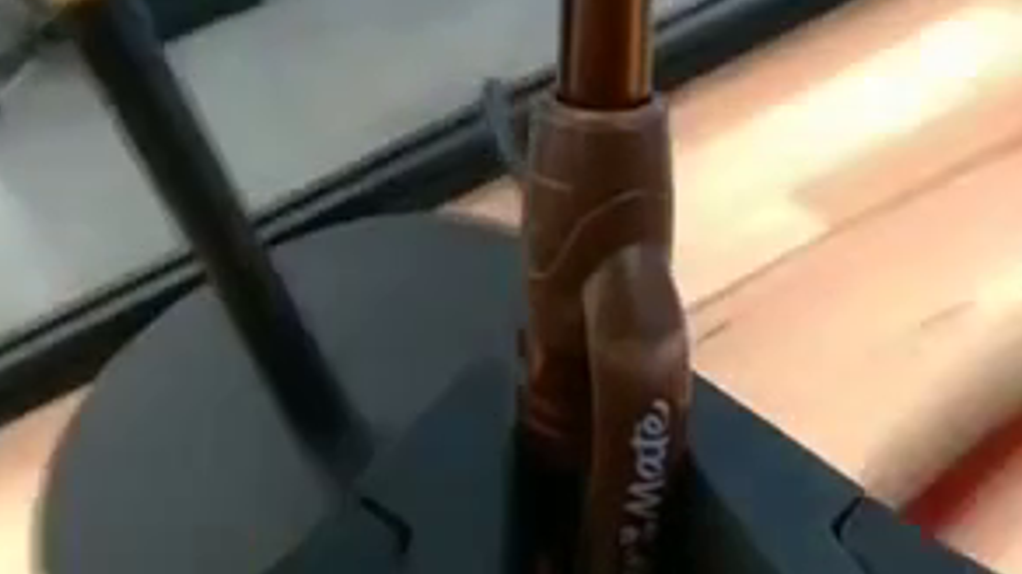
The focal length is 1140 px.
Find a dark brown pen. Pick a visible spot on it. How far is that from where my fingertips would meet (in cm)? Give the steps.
Where the fingertips would meet: at (584, 411), depth ≈ 11.0 cm
Dark brown pen: at (607, 341), depth ≈ 8.0 cm
Ahead = object depth − fingertip depth = 8.0 − 11.0 = -3.0 cm
Right of the fingertips ≈ -0.1 cm
Down from the fingertips ≈ -1.0 cm
Total distance = √(ahead² + right² + down²) = √((-3.0)² + (-0.1)² + (-1.0)²) = 3.2 cm
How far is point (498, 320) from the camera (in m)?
0.285
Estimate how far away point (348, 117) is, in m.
2.185
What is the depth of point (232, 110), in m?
2.347
